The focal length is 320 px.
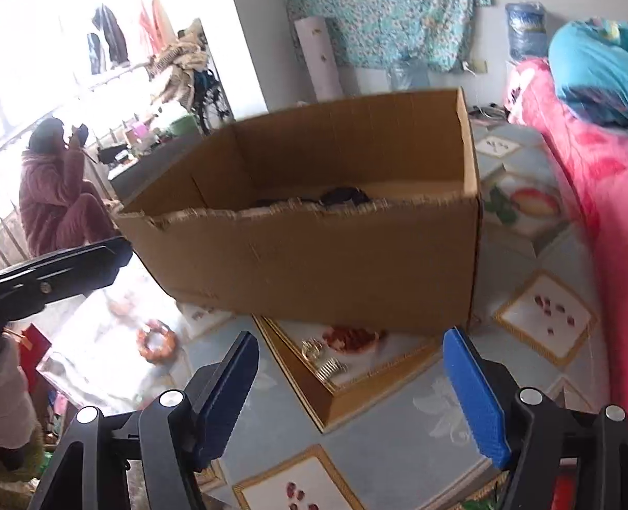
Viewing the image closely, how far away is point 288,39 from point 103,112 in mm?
1623

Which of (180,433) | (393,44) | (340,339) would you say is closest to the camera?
(180,433)

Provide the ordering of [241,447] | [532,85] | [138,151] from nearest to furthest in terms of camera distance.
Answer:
[241,447], [532,85], [138,151]

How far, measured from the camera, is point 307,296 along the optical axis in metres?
0.222

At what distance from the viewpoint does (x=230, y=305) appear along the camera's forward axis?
10.92 inches

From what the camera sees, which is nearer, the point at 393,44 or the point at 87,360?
the point at 87,360

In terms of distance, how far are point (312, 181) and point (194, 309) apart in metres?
0.222

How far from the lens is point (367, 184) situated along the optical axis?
0.385 meters

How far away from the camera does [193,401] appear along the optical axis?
77 millimetres

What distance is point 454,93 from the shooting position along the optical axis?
272 mm

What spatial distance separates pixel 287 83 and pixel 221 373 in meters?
2.203

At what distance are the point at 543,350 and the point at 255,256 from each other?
7.89 inches

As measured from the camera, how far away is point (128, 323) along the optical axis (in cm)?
31.7

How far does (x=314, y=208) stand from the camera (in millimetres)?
163

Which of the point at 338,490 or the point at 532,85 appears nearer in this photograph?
the point at 338,490

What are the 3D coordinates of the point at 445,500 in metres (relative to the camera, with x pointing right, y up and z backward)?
(0.066, -0.132, -0.122)

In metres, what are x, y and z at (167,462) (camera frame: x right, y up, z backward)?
(-0.033, -0.044, -0.053)

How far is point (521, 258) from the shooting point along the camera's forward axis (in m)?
0.223

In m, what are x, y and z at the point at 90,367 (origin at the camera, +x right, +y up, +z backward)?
(-0.255, -0.123, -0.278)

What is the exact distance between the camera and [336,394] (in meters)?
0.198

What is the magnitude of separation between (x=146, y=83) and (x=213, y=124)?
0.756 metres

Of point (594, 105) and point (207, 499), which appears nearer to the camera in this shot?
point (207, 499)

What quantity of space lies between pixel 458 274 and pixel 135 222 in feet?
0.799
